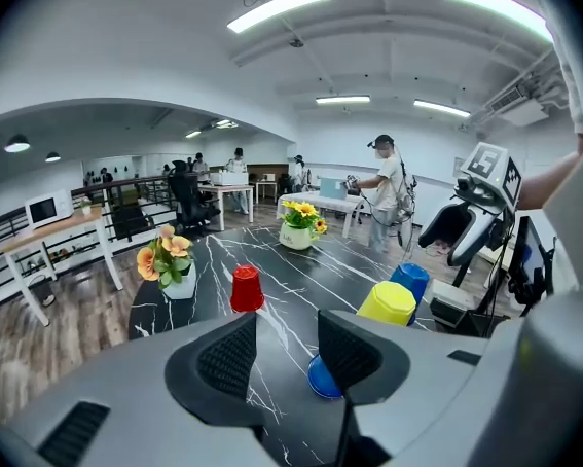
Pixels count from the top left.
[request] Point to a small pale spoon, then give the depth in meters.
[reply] I'd need a view that shows the small pale spoon, and this one doesn't.
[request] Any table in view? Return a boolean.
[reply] true
